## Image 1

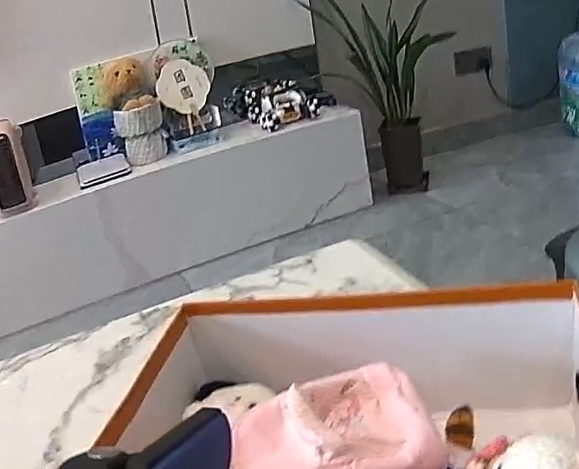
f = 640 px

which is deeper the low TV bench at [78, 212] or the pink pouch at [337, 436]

low TV bench

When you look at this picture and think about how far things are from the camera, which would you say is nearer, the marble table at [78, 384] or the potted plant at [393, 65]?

marble table

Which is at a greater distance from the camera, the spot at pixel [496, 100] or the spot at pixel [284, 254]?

spot at pixel [496, 100]

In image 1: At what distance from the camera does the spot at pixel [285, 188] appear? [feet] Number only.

6.2

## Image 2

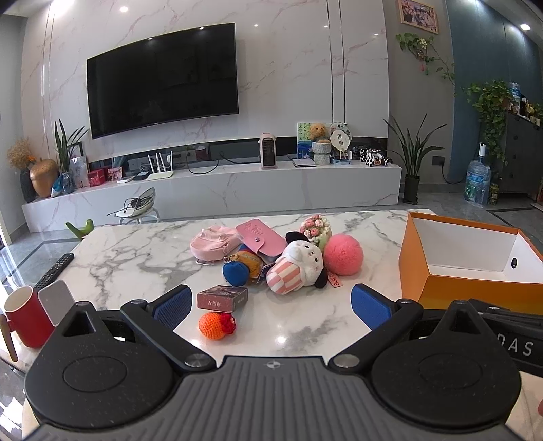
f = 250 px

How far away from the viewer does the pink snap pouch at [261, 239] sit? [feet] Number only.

1.6

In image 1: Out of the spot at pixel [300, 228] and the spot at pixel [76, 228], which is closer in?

spot at pixel [76, 228]

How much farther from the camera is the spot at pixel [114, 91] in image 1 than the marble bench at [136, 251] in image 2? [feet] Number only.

3.9

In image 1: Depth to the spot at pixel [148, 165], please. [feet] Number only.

5.8

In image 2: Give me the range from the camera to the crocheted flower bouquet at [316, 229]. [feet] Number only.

1.7

